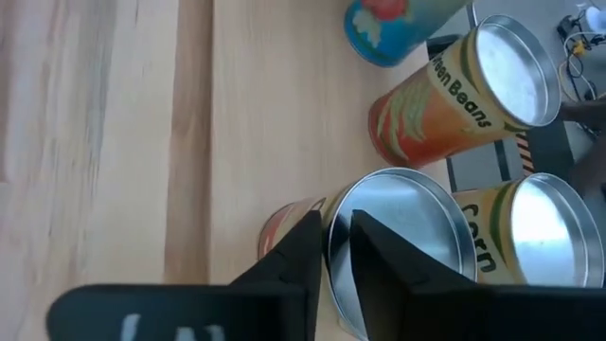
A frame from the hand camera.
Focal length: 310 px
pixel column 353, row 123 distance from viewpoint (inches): 9
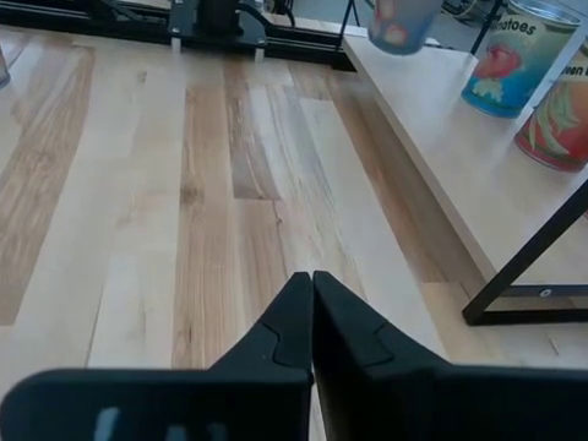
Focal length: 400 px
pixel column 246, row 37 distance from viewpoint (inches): 20
